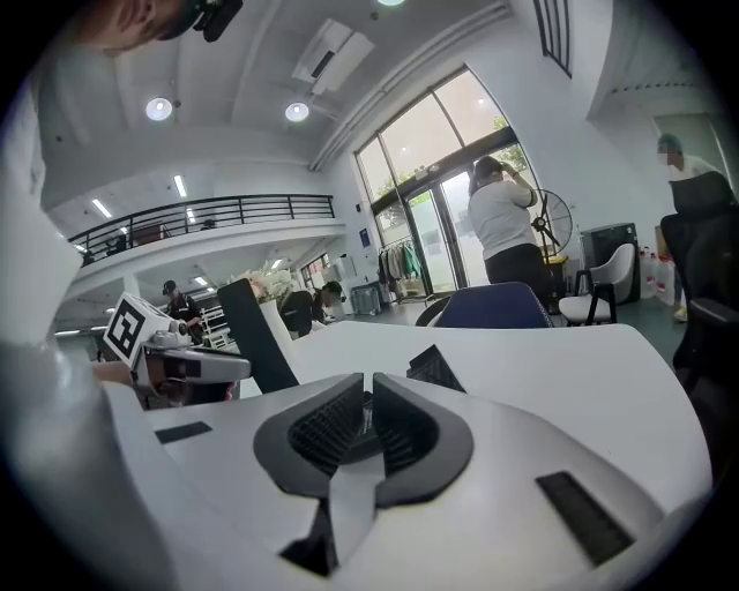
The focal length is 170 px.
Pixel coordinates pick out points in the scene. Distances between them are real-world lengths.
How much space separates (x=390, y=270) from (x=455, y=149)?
9.131ft

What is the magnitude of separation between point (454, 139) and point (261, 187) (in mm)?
4610

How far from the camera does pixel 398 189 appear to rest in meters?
3.673

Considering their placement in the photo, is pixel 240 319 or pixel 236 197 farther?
pixel 236 197

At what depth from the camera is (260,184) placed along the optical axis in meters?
3.753

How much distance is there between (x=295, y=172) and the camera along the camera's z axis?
14.473ft

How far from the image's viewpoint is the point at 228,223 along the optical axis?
10.799 feet

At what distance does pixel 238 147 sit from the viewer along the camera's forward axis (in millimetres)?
3205

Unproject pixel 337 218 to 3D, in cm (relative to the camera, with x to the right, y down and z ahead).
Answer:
(-95.3, -209.6, 487.9)

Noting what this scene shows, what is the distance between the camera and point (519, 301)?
0.466 meters

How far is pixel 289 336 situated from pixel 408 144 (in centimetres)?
449.4

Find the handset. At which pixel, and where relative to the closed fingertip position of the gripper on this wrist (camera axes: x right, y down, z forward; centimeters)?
[261,336], offset (-12.6, 0.4, 8.4)

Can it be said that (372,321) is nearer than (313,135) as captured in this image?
Yes

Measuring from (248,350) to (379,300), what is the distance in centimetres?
425.7

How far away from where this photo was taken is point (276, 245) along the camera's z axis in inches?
174.29

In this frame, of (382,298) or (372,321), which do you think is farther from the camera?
(382,298)

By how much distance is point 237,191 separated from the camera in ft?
11.094

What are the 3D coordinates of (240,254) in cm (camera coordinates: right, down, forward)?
(-345.2, -95.2, 400.8)
